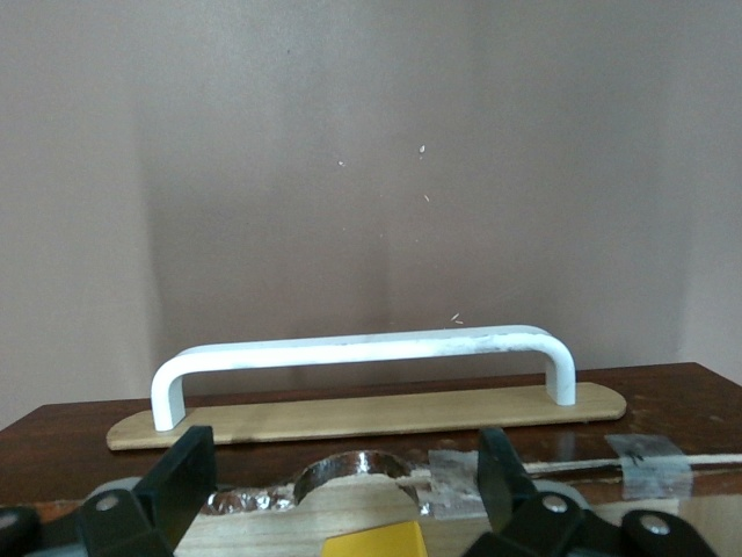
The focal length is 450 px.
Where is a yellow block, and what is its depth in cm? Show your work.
Position in the image: (373, 541)
Edges: (327, 539), (423, 539)
Span in the image = 423 - 327 = 96 px
True span ≈ 3.8 cm
Depth = focal length * true span / span in the image = 450 * 3.8 / 96 = 17.8 cm
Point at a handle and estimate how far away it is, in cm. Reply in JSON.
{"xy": [358, 352], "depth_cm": 20.3}
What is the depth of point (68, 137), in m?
0.298
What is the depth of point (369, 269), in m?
0.319
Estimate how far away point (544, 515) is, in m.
0.101
